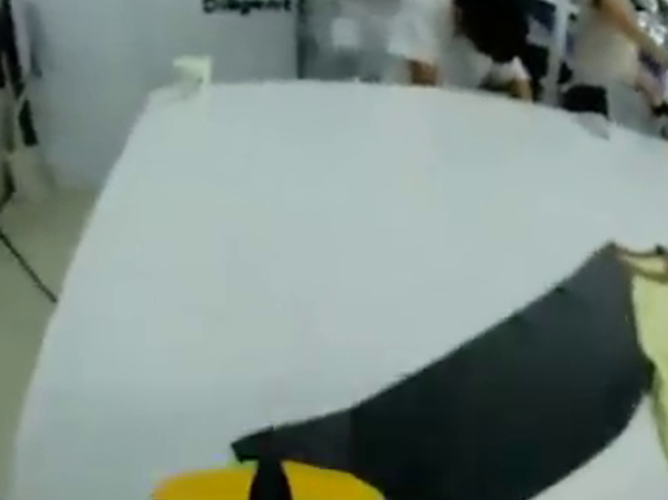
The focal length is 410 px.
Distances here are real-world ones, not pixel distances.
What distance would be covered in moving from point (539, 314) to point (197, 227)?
0.314 meters

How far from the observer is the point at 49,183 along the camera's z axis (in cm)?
205.6

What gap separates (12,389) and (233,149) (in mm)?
1172

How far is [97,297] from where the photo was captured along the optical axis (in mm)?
275

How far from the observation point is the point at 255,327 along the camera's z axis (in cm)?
27.0

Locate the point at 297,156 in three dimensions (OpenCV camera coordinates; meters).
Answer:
(-0.045, -0.120, 0.517)

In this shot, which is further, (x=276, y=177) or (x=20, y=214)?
(x=20, y=214)

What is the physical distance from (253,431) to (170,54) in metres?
2.527

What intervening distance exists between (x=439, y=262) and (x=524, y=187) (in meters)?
0.268

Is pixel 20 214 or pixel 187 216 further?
pixel 20 214

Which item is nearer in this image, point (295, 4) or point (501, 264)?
point (501, 264)

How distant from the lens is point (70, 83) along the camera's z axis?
1849 mm

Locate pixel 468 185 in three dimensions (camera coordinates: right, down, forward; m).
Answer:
(0.174, -0.084, 0.503)

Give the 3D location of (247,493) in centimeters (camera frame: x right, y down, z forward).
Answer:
(-1.9, 5.9, 8.5)

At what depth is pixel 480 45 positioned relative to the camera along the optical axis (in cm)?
106.7

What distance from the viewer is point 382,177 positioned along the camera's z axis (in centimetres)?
48.9

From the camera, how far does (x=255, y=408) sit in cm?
21.8

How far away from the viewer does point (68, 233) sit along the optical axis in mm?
1721

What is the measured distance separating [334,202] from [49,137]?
7.760 feet

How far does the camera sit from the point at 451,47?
44.20 inches

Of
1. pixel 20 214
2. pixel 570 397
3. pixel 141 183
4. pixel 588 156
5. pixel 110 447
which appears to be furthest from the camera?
pixel 20 214

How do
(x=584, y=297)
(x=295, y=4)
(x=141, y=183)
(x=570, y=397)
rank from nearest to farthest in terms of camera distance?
(x=570, y=397) → (x=584, y=297) → (x=141, y=183) → (x=295, y=4)

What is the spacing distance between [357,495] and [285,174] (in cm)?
41.6
